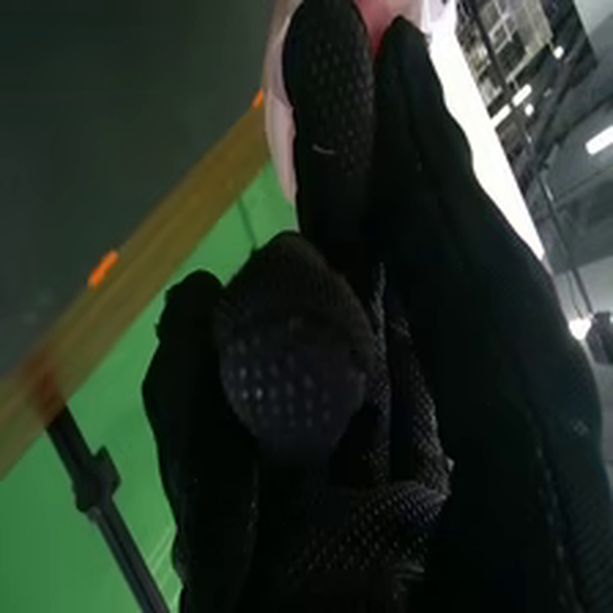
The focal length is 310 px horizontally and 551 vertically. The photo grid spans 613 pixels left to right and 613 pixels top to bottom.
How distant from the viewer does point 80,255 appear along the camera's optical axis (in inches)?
7.88

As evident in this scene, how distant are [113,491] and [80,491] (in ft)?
0.096

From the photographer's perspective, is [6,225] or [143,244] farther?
[143,244]

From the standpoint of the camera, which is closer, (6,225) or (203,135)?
(6,225)

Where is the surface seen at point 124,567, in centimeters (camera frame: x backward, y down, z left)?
(-32.5, 15.7, 19.6)

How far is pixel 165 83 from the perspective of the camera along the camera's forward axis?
0.587ft

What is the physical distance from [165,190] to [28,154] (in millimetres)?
111

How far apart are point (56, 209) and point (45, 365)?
12.0 cm

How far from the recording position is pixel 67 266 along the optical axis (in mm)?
195

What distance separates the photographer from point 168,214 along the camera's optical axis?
27.2 centimetres

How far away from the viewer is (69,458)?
12.50 inches

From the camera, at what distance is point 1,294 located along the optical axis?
16.2 cm

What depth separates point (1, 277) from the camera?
0.512 ft

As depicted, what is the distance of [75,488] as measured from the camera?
31.7 centimetres

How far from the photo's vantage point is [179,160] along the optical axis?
23.6 centimetres

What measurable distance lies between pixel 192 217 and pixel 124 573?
22.5 cm

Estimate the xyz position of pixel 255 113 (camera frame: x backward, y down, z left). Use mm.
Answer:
(-306, -106, 53)

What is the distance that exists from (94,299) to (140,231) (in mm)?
48

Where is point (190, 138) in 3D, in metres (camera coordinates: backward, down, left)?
(-0.232, -0.070, 0.090)

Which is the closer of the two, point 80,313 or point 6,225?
point 6,225

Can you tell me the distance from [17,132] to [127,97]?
0.047 m
